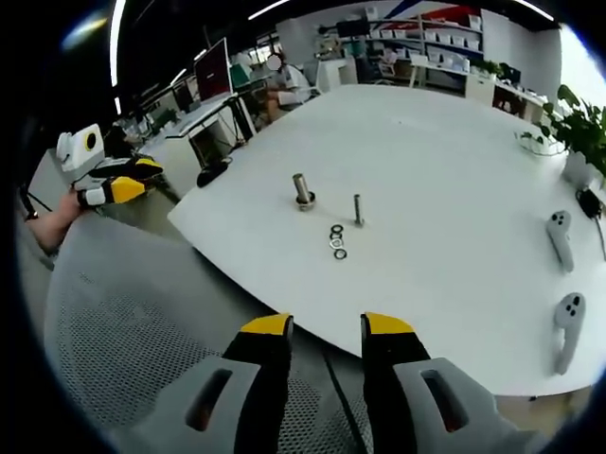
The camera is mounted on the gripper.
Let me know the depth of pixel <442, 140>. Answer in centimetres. 42.9 cm
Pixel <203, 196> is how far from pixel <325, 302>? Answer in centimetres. 44.7 cm
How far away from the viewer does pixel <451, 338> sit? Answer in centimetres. 17.4 cm
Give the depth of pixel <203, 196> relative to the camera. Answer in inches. 19.2 in
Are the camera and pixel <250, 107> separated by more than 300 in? no
